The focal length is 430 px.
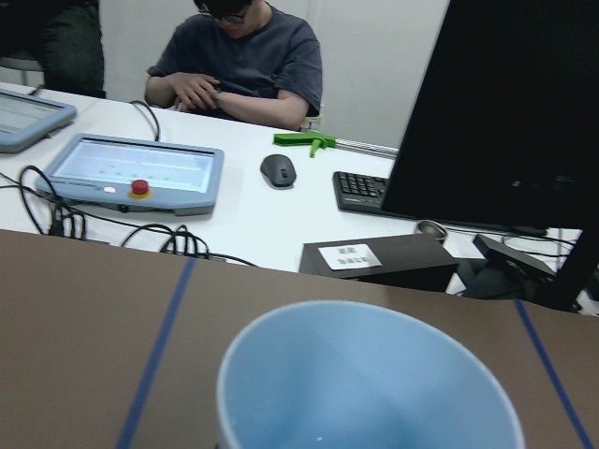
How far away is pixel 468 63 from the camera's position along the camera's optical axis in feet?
1.588

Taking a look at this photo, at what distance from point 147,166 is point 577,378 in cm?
73.4

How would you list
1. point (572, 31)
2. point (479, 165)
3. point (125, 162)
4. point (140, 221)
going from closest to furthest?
point (572, 31)
point (479, 165)
point (140, 221)
point (125, 162)

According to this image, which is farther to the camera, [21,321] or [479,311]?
[479,311]

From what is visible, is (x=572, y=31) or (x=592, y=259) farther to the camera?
(x=592, y=259)

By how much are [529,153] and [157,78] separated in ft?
3.881

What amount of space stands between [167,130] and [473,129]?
2.378ft

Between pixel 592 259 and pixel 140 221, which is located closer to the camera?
pixel 592 259

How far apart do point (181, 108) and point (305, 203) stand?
63.0 cm

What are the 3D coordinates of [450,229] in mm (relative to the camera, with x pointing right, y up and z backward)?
(302, -13, -865)

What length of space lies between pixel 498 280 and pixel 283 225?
0.368 meters

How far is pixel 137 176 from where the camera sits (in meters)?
0.776

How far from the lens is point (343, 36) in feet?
7.021

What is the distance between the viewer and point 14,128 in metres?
0.858

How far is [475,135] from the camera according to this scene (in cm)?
54.3

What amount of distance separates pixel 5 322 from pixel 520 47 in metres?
0.598

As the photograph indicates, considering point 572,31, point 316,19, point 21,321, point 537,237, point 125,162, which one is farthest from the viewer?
point 316,19

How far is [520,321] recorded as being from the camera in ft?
1.681

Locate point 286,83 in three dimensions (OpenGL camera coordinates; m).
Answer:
(-0.038, 0.413, -1.281)

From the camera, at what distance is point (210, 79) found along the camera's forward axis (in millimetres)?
1291

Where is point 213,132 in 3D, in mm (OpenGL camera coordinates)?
(-210, 222, -1055)

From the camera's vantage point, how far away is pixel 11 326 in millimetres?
393

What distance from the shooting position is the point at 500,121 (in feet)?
1.750
